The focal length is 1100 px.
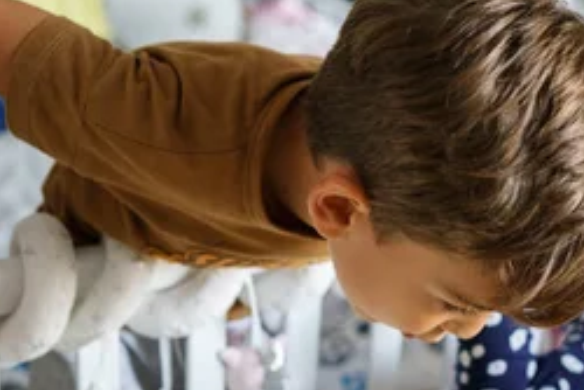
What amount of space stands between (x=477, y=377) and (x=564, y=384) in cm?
11

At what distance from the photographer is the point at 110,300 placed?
0.94 metres

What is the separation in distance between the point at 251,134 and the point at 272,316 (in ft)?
1.19

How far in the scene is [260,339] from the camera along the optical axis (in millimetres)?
1101

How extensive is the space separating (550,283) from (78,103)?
1.19 ft

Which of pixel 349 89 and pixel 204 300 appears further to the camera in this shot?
pixel 204 300

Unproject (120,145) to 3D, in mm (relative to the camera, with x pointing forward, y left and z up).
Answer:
(808, 123, 35)

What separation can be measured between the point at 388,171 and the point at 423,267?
0.07 m

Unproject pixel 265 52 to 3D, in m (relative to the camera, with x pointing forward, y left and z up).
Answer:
(0.88, 0.02, 0.11)

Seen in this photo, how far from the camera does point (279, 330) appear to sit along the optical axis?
1141 mm

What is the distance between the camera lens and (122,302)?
37.0 inches

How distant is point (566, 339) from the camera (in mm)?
1181

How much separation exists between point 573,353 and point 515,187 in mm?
568

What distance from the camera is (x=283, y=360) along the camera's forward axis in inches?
44.1

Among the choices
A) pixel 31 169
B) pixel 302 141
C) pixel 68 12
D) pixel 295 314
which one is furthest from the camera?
pixel 68 12

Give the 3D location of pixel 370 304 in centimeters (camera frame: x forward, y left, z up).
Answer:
(74, -5, -7)

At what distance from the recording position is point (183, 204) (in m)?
0.85

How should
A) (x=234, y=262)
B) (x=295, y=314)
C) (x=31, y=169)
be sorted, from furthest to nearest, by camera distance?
(x=31, y=169), (x=295, y=314), (x=234, y=262)

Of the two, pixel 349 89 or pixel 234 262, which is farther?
pixel 234 262

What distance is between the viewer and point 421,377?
132 cm

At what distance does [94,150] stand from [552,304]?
0.35 metres

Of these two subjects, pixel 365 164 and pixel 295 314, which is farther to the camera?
pixel 295 314

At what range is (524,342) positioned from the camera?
1.10 m
